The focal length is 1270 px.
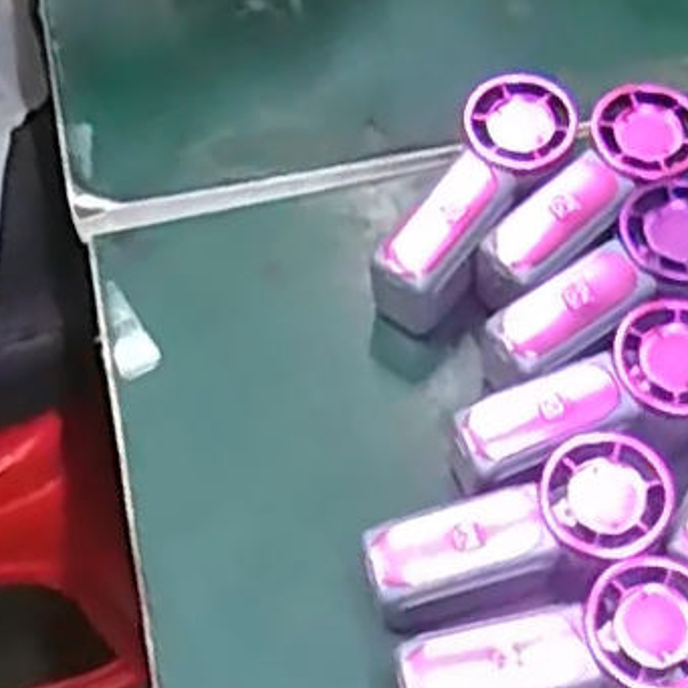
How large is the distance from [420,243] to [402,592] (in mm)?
120

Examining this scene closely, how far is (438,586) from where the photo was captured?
14.68 inches

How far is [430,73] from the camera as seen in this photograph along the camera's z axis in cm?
49.5

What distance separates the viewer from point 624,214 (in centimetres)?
42.4

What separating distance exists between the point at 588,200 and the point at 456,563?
0.14 metres

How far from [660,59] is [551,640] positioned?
0.821 feet

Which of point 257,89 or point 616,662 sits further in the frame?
point 257,89

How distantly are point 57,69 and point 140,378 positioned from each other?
140 millimetres

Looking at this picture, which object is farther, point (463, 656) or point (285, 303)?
point (285, 303)

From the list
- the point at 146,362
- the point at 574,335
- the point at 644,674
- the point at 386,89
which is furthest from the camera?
the point at 386,89

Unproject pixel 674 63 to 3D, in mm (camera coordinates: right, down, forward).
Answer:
(134, -114, 507)

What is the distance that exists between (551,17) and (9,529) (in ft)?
1.50

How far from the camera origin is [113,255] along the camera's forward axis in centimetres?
47.6

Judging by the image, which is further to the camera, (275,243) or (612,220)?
(275,243)

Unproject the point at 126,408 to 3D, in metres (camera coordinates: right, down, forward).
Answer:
(-0.075, 0.022, 0.442)

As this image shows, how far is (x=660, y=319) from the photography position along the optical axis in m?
0.40

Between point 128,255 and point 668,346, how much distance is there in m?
0.20

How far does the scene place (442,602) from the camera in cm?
37.1

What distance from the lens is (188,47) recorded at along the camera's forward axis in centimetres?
54.2

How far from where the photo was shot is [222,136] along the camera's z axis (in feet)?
1.61

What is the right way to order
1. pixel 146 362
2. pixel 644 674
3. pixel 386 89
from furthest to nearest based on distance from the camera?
1. pixel 386 89
2. pixel 146 362
3. pixel 644 674

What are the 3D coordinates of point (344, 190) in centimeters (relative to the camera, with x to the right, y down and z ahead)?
(0.0, -5.7, 47.6)

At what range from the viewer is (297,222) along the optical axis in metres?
0.47
